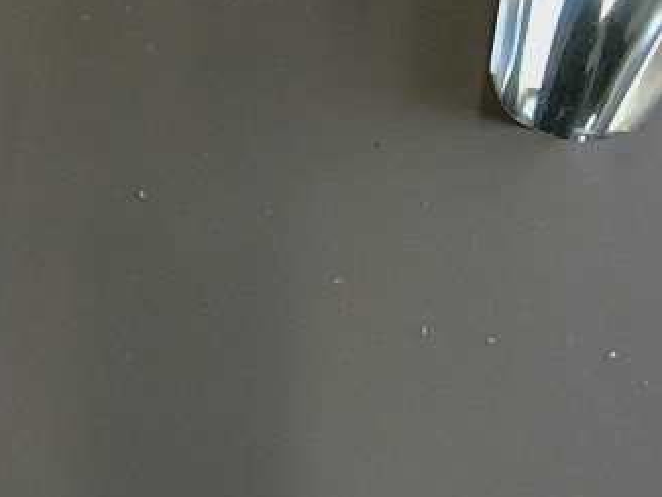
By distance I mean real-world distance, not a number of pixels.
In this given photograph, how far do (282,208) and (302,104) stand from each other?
47 millimetres

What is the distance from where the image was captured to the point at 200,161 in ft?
1.371

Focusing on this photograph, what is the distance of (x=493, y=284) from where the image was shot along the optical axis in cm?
41.5

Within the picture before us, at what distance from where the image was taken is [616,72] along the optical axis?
0.391 m

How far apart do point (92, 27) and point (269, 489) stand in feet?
0.720

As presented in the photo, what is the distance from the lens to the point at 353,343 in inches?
16.41

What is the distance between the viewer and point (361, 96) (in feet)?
1.366

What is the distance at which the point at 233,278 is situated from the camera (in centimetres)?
41.8

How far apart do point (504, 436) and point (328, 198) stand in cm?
12.7

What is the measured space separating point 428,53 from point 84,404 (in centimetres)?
21.7

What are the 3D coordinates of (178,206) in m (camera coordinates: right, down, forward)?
(-0.068, -0.019, 0.418)

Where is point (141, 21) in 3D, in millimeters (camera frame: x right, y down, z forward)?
(-86, -103, 418)

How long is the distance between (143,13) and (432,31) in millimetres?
131

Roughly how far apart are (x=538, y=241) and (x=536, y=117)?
5.4cm

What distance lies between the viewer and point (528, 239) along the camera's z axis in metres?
0.415

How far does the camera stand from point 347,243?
41.7cm

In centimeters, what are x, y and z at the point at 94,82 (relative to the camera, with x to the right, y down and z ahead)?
(-10.7, -7.5, 41.9)

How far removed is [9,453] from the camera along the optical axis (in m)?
0.420
